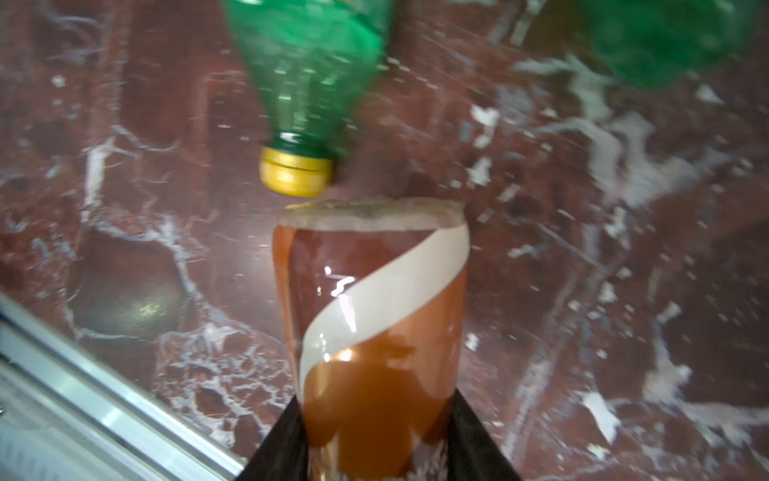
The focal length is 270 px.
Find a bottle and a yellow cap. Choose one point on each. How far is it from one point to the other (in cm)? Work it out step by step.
Bottle: at (311, 45), depth ≈ 9.1 cm
Yellow cap: at (292, 174), depth ≈ 11.7 cm
Gap across the image ≈ 3.7 cm
Depth gap = 11.7 − 9.1 = 2.6 cm
Straight-line distance = √(gap across the image² + depth gap²) = √(3.7² + 2.6²) = 4.5 cm
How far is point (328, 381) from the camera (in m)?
0.064
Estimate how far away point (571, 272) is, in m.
0.132
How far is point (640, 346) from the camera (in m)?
0.132
